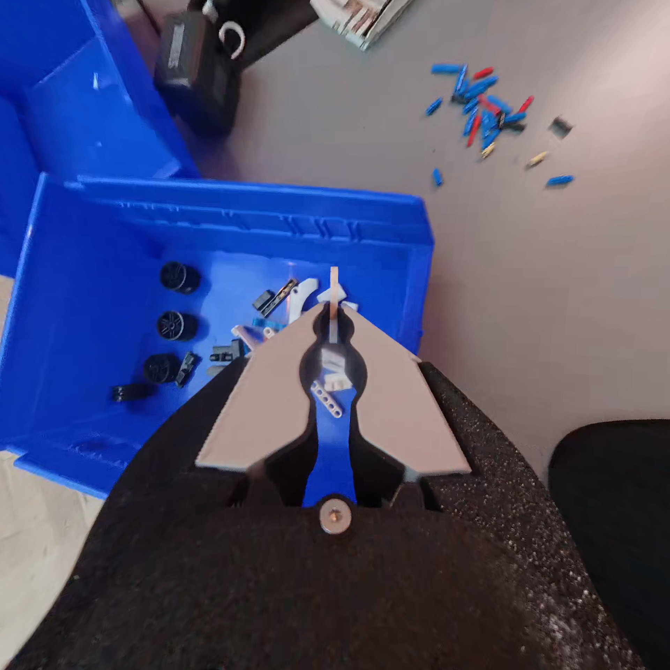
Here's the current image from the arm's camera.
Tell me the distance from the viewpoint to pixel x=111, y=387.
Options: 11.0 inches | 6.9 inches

11.0 inches

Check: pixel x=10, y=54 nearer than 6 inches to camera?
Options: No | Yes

No

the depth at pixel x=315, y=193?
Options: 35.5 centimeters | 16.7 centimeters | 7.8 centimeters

16.7 centimeters

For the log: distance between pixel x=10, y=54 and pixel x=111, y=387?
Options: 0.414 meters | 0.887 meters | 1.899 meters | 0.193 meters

0.414 meters

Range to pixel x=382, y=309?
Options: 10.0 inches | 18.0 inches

10.0 inches

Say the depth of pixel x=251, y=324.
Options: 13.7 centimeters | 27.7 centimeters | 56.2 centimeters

27.7 centimeters

